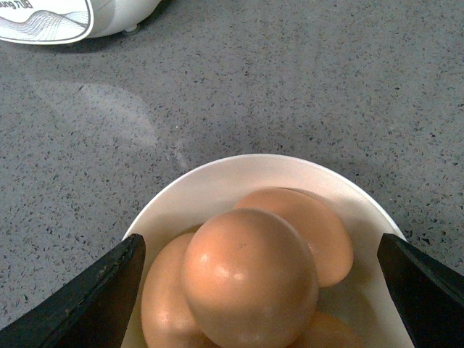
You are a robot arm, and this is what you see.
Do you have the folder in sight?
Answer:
No
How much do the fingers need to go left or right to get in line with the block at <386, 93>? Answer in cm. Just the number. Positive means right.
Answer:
No block visible
